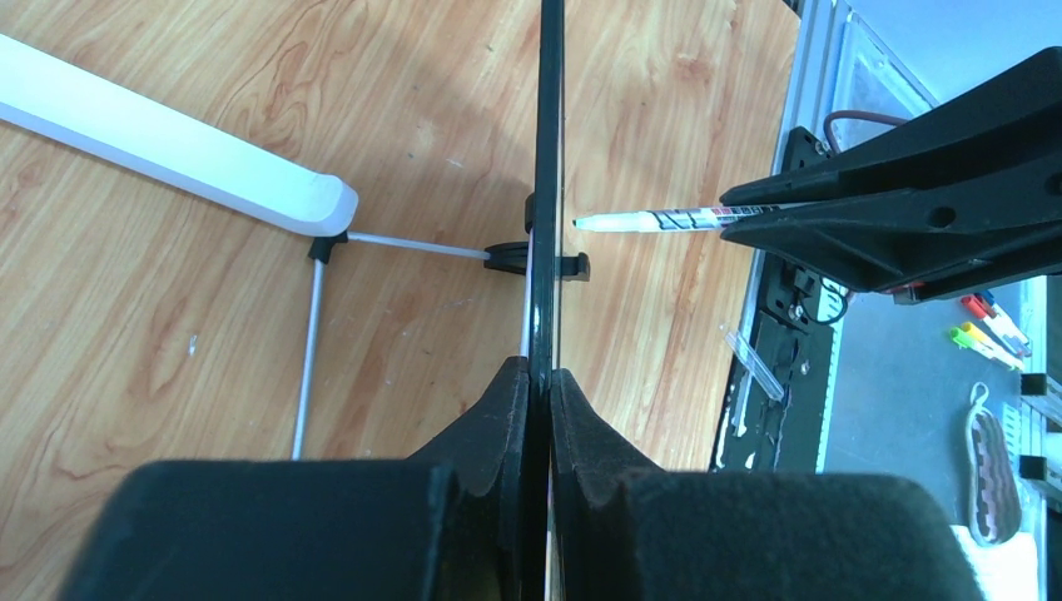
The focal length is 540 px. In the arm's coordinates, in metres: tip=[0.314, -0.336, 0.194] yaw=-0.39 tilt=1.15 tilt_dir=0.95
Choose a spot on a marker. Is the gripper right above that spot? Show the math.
Marker: pixel (709, 218)
Where the gripper would land: (392, 395)
Error right in the image ~ 0.103 m
Error up in the image ~ 0.078 m
Image right, in the arm's axes = (cos(yaw), sin(yaw)) = (cos(-0.39), sin(-0.39)) = (0.925, -0.380)
Image up, in the arm's axes = (-sin(yaw), cos(yaw)) = (0.380, 0.925)
Move = error right * image right + error up * image up = 0.103 * (0.925, -0.380) + 0.078 * (0.380, 0.925) = (0.125, 0.033) m
New position = tip + move = (0.314, -0.336) + (0.125, 0.033) = (0.439, -0.303) m
Distance to move = sqrt(0.125**2 + 0.033**2) = 0.129 m
Lined up (within 0.02 m)? 0.129 >= 0.02, so no
